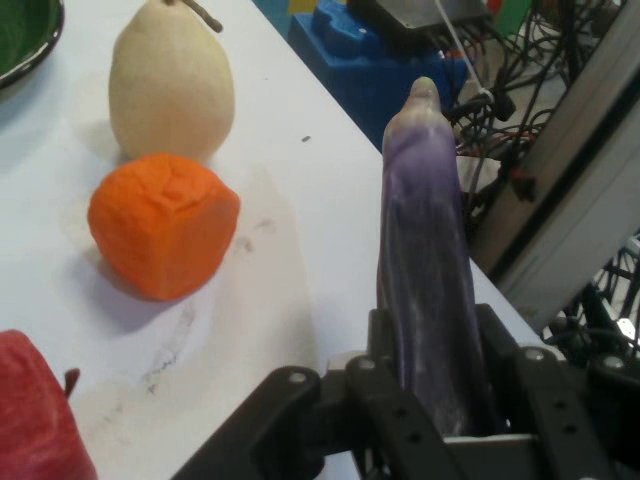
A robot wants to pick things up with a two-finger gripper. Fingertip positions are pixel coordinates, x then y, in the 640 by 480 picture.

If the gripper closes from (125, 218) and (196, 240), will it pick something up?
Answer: No

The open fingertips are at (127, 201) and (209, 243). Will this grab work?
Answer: No

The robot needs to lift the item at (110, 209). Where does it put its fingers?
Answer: [[63, 220], [258, 241]]

